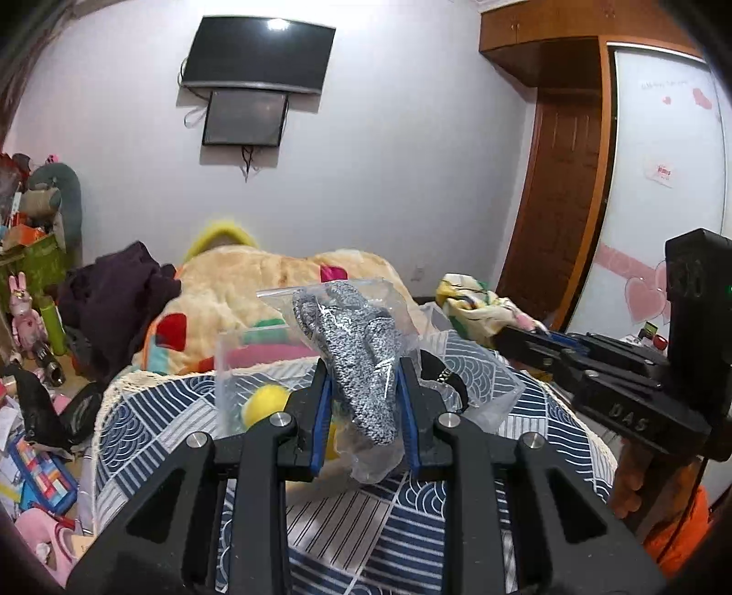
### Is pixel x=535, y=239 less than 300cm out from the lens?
Yes

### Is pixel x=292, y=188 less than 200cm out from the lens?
Yes

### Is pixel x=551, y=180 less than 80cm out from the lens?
No

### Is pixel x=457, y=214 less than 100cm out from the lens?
No

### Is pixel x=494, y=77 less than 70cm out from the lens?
No

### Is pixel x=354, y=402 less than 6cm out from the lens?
No

